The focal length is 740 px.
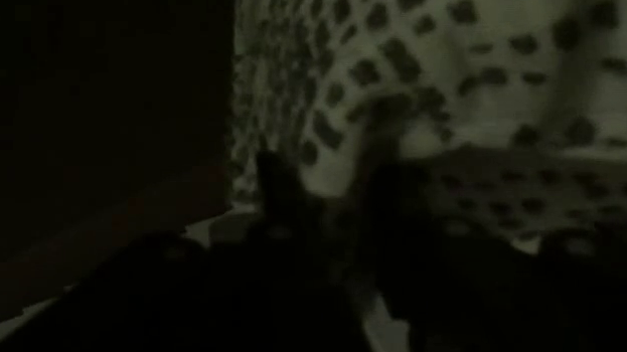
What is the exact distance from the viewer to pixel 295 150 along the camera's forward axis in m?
0.153

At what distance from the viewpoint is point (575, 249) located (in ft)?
0.424

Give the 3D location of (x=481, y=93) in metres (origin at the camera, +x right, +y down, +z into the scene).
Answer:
(0.030, -0.015, 0.139)

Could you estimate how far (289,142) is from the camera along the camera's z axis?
0.155 metres

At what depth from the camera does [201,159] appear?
0.840 metres

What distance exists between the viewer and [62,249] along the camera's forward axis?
2.606ft

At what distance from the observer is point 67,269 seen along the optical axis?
32.07 inches

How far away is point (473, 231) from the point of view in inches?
5.32

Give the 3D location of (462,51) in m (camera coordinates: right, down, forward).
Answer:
(0.025, -0.022, 0.132)

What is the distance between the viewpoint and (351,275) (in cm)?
16.6

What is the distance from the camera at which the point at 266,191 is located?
149mm

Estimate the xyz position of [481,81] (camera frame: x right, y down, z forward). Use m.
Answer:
(0.029, -0.017, 0.136)
